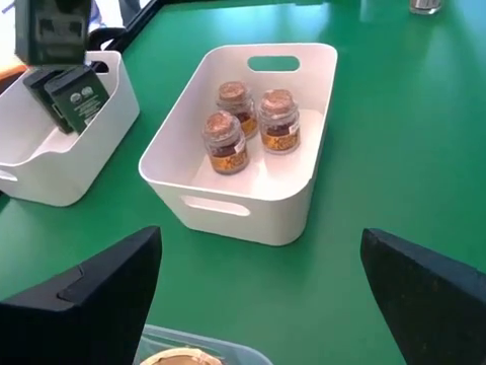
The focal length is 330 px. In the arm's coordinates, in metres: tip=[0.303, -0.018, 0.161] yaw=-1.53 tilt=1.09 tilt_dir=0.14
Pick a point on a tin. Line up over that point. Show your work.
Tin: pixel (75, 96)
Going straight down, the gripper lands: below the image
Offset right in the image: about -0.211 m
Offset up in the image: about 0.284 m
Image right, in the arm's axes = (cos(yaw), sin(yaw)) = (cos(-1.53), sin(-1.53)) = (0.041, -0.999)
Image up, in the arm's axes = (-sin(yaw), cos(yaw)) = (0.999, 0.041)
Move = offset right * image right + offset up * image up = -0.211 * (0.041, -0.999) + 0.284 * (0.999, 0.041) = (0.275, 0.222) m
Target = tip + move = (0.303, -0.018) + (0.275, 0.222) = (0.578, 0.204) m
Length of the move = sqrt(0.275^2 + 0.222^2) = 0.353 m
Lined up already (within 0.02 m)? 0.353 >= 0.02, so no
